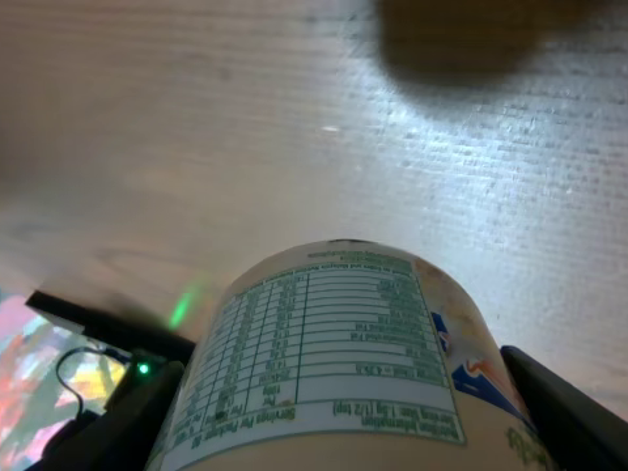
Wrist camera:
In camera coordinates, the point at (119, 158) has a depth of 20.3 centimeters.
The z-distance from the camera to the point at (126, 224) is 26.4 centimeters.
Checking the point at (3, 111) against the point at (135, 421), the one with less depth is the point at (135, 421).
The camera is separated from the point at (304, 322) by 6.8 centimeters.
The point at (373, 247) sits 8.7 centimeters from the camera.
